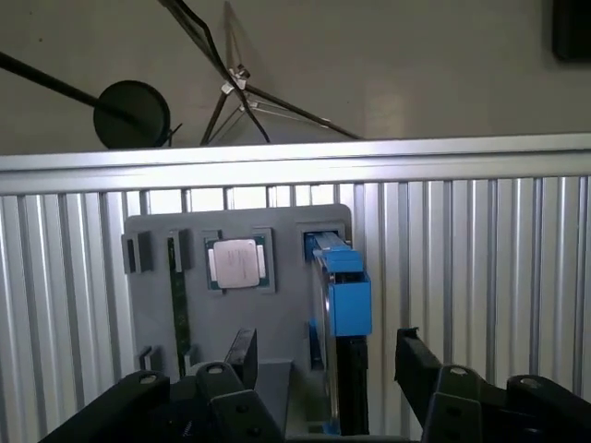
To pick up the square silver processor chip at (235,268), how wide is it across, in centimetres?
It measures about 4.3 centimetres.
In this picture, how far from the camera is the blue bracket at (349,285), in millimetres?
179 millimetres, roughly.
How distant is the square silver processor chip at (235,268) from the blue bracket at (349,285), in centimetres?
About 16.4 centimetres, straight-line.
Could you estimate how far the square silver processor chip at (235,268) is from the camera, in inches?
Roughly 12.7 inches.
